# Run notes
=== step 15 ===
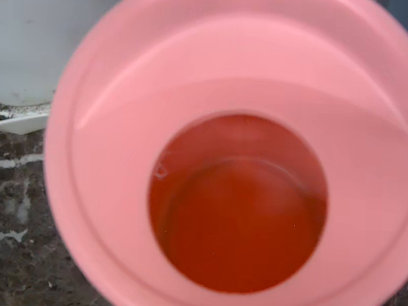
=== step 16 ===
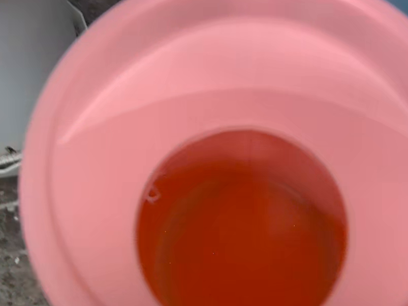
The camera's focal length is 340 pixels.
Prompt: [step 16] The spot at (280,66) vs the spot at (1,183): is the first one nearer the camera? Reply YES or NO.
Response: YES

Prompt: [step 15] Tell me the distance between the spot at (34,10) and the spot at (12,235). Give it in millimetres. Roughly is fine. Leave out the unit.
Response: 123

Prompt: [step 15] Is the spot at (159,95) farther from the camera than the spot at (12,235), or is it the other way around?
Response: spot at (12,235)

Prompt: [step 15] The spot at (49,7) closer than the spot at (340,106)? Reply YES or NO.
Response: NO

